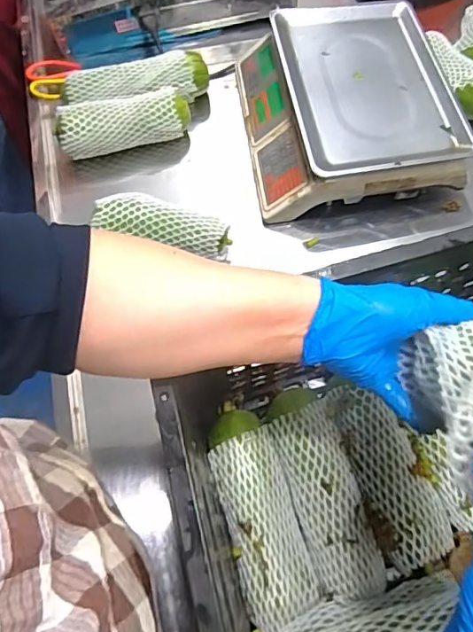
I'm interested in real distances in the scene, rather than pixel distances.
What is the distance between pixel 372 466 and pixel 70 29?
2.811 ft

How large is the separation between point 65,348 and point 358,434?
352mm

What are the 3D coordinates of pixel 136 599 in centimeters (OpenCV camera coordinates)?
(-6.5, 19.2, 41.5)

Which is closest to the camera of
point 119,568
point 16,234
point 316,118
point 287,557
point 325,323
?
point 16,234

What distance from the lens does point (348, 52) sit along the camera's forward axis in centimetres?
76.0

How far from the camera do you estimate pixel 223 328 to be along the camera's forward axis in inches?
14.54

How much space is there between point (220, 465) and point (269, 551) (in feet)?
0.306

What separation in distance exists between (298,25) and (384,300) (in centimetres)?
62.0

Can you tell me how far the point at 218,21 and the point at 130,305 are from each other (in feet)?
2.521

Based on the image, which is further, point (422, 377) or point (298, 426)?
point (298, 426)

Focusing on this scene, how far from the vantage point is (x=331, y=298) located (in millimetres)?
377

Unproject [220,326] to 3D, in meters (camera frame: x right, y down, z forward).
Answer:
(-0.008, 0.003, 0.368)

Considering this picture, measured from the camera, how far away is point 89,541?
0.382 meters

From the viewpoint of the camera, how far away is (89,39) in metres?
0.904

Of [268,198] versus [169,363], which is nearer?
[169,363]

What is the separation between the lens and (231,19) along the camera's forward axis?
90.1cm

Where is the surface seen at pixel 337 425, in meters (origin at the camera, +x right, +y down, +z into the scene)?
(0.117, 0.116, 0.599)

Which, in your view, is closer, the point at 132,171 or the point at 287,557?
the point at 287,557

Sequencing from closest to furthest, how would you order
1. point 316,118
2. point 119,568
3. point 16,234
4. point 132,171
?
point 16,234, point 119,568, point 316,118, point 132,171

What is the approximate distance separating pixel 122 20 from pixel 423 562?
914mm

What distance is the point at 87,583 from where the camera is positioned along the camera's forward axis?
1.123ft

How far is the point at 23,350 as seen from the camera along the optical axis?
33.8cm

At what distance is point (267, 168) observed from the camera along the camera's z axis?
77.5cm
